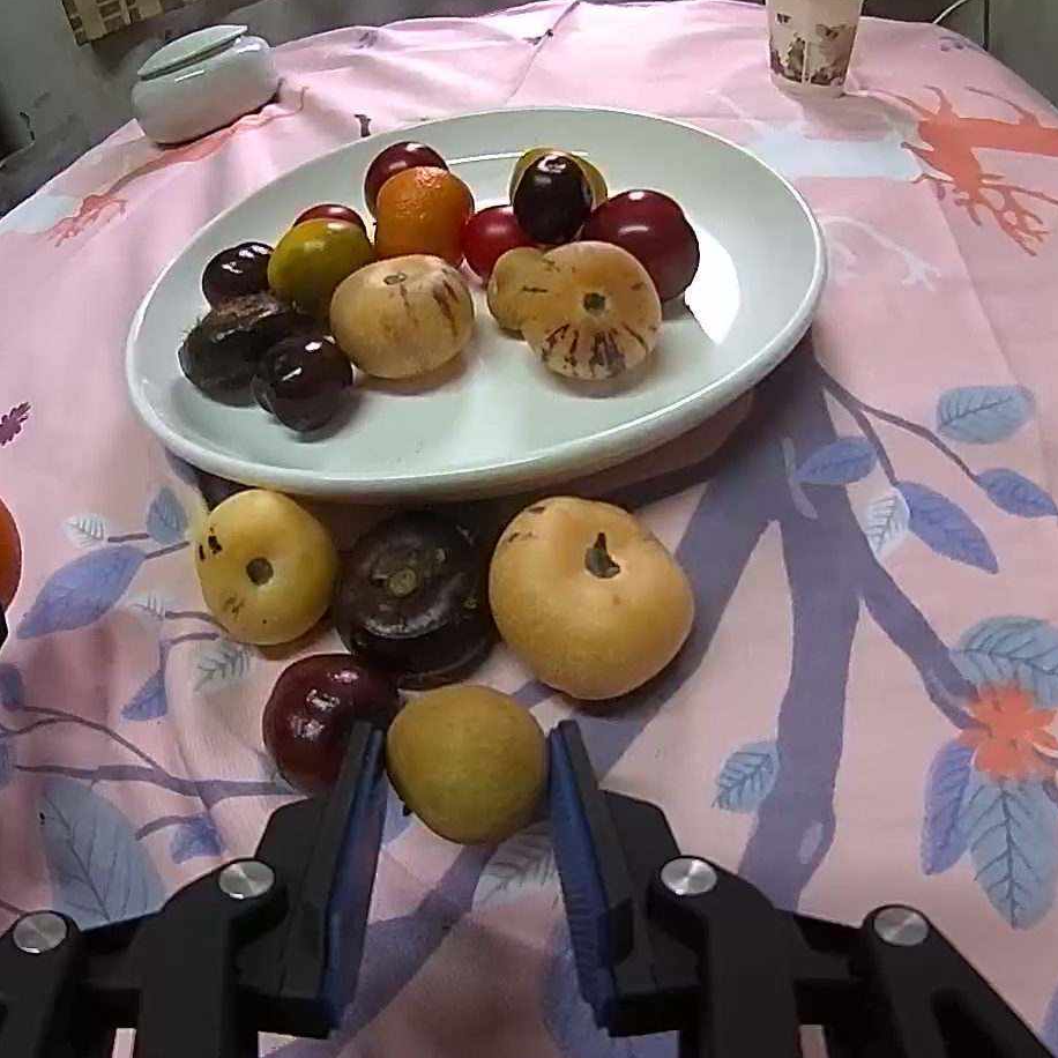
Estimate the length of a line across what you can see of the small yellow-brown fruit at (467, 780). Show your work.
Actual span ≈ 2.8 cm
Edge pixels: (467, 684), (467, 844)
Apparent span = 844 - 684 = 160 px
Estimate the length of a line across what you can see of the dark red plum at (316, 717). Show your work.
Actual span ≈ 3.0 cm
Edge pixels: (276, 766), (362, 661)
Apparent span = √((362 - 276)² + (766 - 661)²) = 136 px
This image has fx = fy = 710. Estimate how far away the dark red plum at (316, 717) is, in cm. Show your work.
Distance = focal length · actual span / apparent span = 710 · 3.0 / 136 = 15.7 cm
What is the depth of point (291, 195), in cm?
30.1
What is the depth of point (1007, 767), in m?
0.122
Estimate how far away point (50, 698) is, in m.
0.186
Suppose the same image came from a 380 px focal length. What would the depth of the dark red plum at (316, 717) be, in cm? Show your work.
Distance = focal length · actual span / apparent span = 380 · 3.0 / 136 = 8.4 cm
